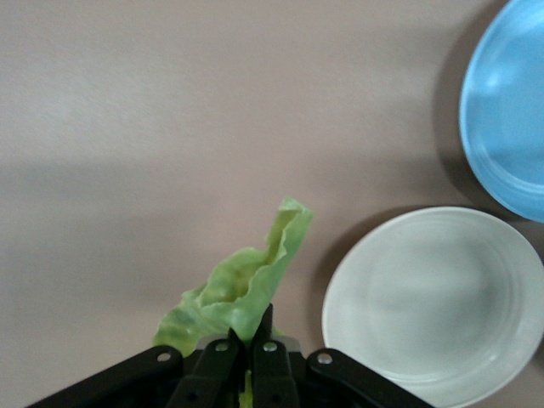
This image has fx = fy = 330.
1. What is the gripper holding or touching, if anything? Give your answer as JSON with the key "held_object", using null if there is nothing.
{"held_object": "lettuce leaf"}
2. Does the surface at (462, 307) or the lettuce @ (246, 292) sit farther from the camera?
the surface at (462, 307)
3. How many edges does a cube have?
Twelve edges
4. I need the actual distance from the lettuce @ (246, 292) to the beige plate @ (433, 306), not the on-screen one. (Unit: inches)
about 9.2 inches
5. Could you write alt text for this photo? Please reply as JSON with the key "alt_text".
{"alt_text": "Black robot gripper with a green lettuce leaf, beside a white dish and a blue dish on a pale surface"}
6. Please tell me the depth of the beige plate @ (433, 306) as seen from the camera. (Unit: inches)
about 11.9 inches
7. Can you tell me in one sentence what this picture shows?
A black gripper has a piece of green lettuce at its fingers above a plain pale surface, with a white dish and a partly visible blue dish on the right.
